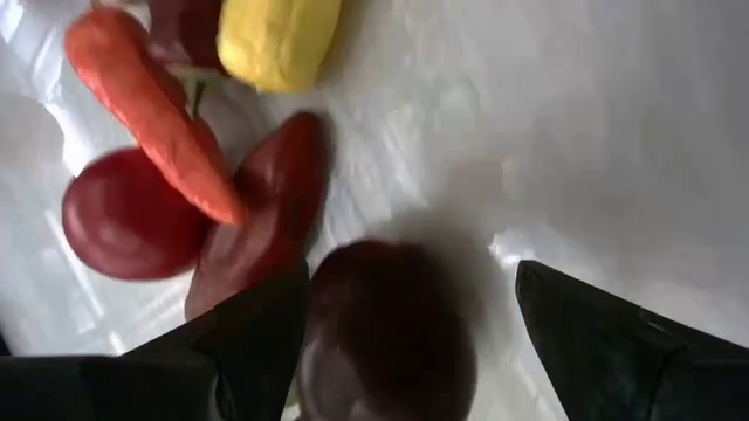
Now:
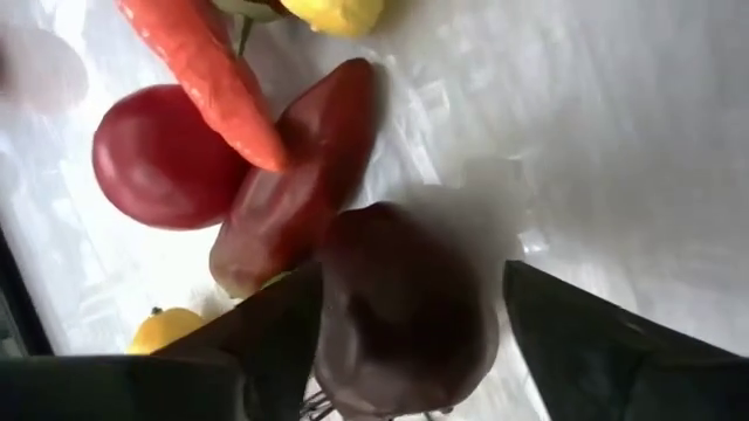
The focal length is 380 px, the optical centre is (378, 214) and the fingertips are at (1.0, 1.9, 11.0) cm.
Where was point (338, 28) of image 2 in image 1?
[280, 88]
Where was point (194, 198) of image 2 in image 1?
[164, 250]
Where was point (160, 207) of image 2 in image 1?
[132, 262]
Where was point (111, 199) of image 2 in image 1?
[84, 259]
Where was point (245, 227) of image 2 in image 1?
[213, 275]
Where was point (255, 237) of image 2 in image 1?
[224, 286]
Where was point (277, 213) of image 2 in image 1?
[242, 260]
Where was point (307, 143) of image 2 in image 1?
[263, 193]
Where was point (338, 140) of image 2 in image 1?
[292, 188]
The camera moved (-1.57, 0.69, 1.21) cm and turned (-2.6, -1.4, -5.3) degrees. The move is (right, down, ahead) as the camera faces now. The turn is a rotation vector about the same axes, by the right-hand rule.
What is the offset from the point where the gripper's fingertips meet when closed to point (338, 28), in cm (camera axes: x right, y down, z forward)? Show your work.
In image 1: (280, 88)
Lens distortion: small
Corrected for the turn = (280, 88) rotated by (2.6, 1.4, 5.3) degrees = (301, 61)
Parallax in x = 301 - 338 = -37 px
Pixels from centre = 301 - 378 = -77 px
Depth = (focal length · move right - pixels from centre · move ahead) / parallax = (380 · (-1.57) - (-77) · 1.21) / (-37) = (-596.6 - (-93.17)) / (-37) = -503.43 / (-37) = 13.6 cm
Right of the camera = (x - centre x) · depth / focal length = (338 - 378) · 13.6 / 380 = -1.4 cm
Down from the camera = (y - centre y) · depth / focal length = (28 - 214) · 13.6 / 380 = -6.7 cm
From the fingertips = (right, down, depth) - fingertips = (-1.4, -6.7, 13.6) - (1.0, 1.9, 11.0) = (-2.4, -8.6, 2.6) cm
Would the fingertips close on that exact spot? no
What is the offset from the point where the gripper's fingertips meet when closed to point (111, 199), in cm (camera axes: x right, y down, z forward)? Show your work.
In image 1: (84, 259)
Lens distortion: small
Corrected for the turn = (84, 259) rotated by (2.6, 1.4, 5.3) degrees = (97, 215)
Parallax in y = 215 - 199 = 16 px
Pixels from centre = 215 - 214 = 1 px
Depth = (focal length · move down - pixels from centre · move ahead) / parallax = (380 · 0.69 - 1 · 1.21) / 16 = (262.2 - 1.21) / 16 = 260.99 / 16 = 16.3 cm
Right of the camera ≈ -11.6 cm
Down from the camera ≈ -0.6 cm
From the fingertips = (right, down, depth) - fingertips = (-11.6, -0.6, 16.3) - (1.0, 1.9, 11.0) = (-12.6, -2.5, 5.3) cm
Would the fingertips close on that exact spot? no
